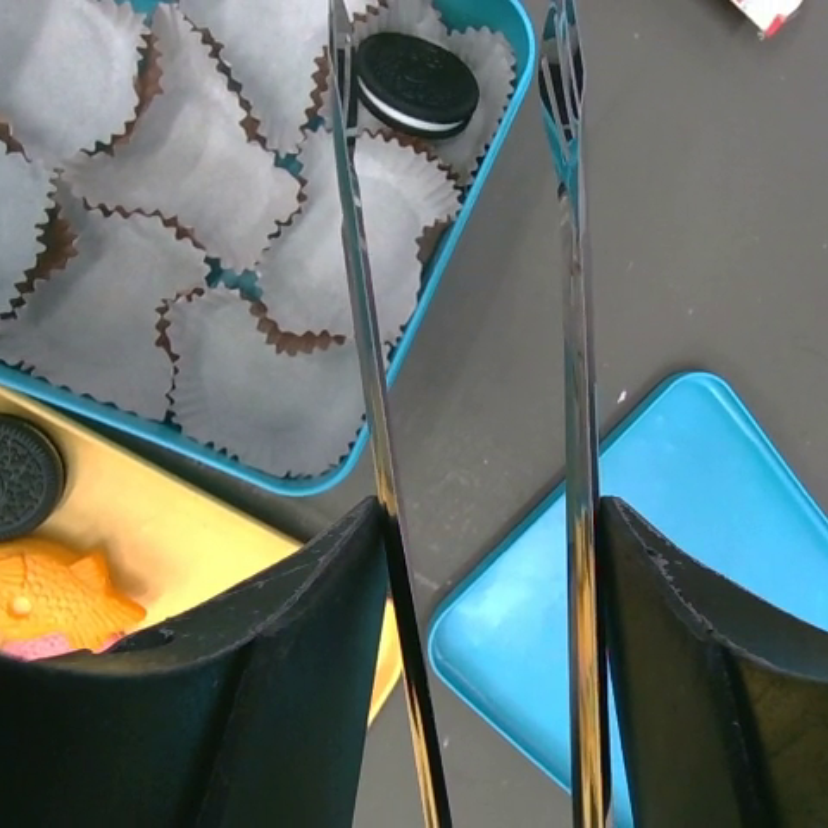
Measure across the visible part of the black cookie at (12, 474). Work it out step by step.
True size ≈ 4.3 cm
Endpoints: (12, 418), (12, 539)
Size in pixels = 539 − 418 = 121 px
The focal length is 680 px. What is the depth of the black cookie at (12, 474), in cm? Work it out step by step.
Depth = focal length × true size ÷ size in pixels = 680 × 4.3 ÷ 121 = 24.2 cm
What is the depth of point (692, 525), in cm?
33.0
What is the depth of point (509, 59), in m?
0.24
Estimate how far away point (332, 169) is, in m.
0.25
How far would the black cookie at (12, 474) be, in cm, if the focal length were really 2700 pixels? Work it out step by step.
Depth = focal length × true size ÷ size in pixels = 2700 × 4.3 ÷ 121 = 96.0 cm
